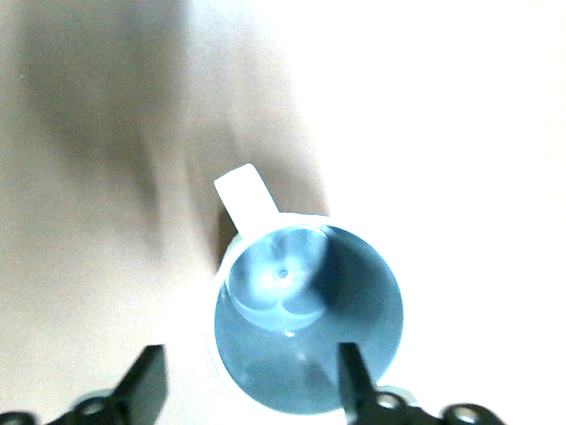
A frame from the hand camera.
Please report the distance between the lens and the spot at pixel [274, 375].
Roughly 18.7 cm.
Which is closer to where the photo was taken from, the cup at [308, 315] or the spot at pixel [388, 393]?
I'd say the spot at pixel [388, 393].
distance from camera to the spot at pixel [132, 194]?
23.6 cm or so.
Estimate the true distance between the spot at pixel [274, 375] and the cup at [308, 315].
Best guess: 5.5 cm.
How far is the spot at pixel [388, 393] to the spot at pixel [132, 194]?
Estimated: 18.1 cm.
